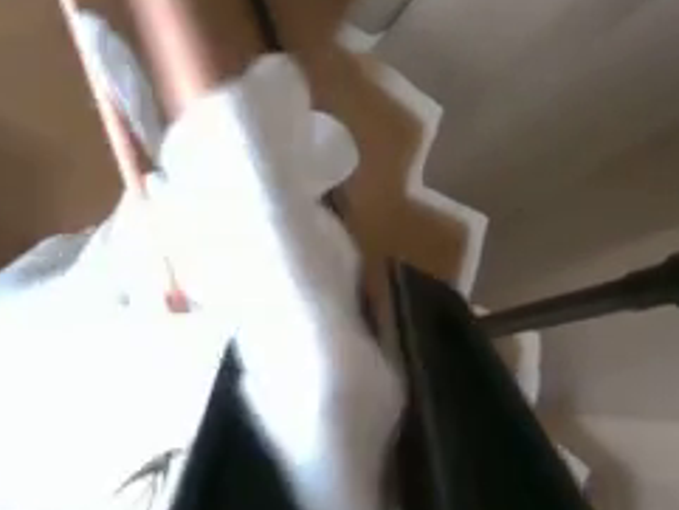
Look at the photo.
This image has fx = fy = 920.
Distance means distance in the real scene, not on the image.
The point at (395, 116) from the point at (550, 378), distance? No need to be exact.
It's about 0.4m.
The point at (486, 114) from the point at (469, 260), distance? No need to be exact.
It's about 0.2m.
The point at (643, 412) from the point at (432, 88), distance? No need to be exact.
It's about 0.5m.
